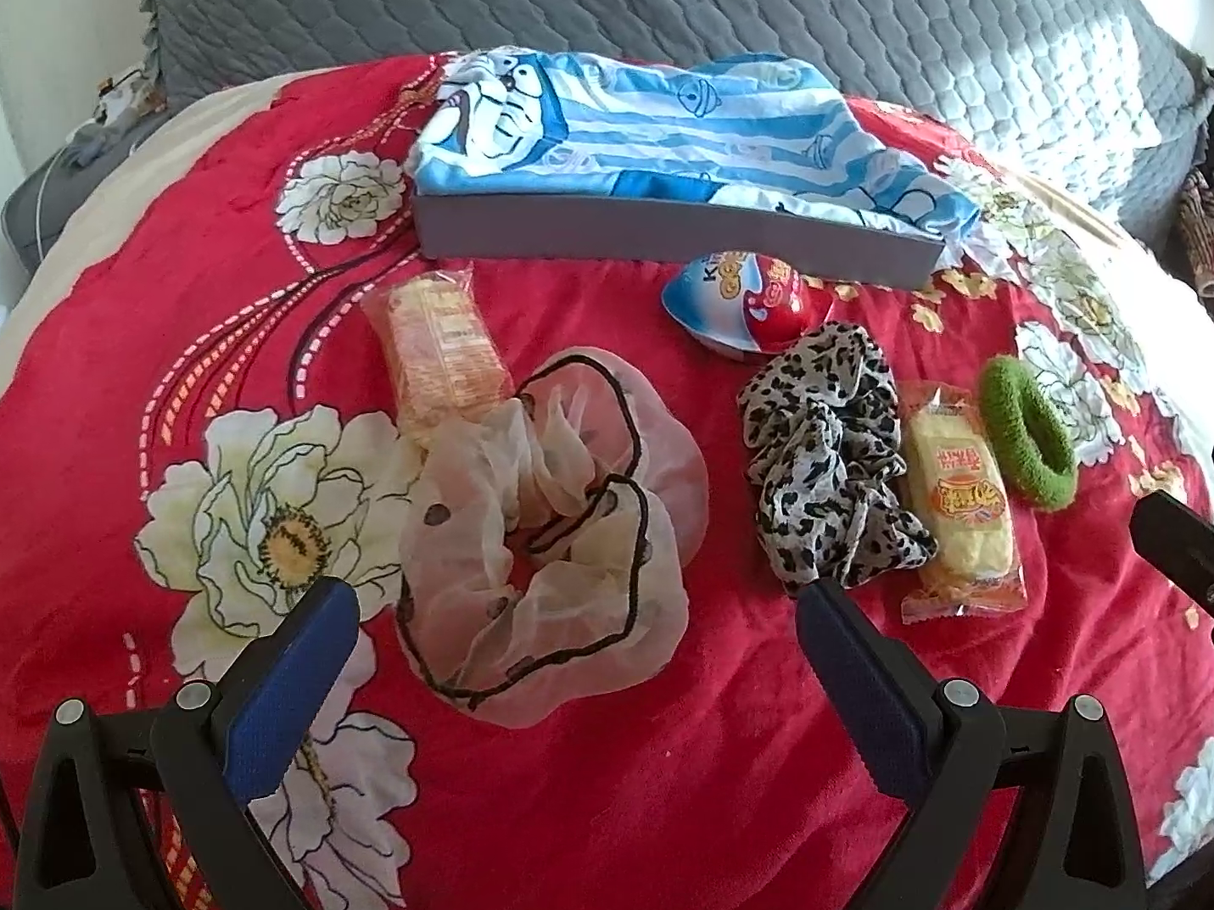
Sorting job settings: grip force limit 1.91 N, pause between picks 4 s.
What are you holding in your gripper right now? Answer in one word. Nothing
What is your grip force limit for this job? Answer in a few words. 1.91 N
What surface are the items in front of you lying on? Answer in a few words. Red floral bedding
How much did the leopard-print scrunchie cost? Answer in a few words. Can't tell from the photo
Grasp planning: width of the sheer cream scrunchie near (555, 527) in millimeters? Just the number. 80
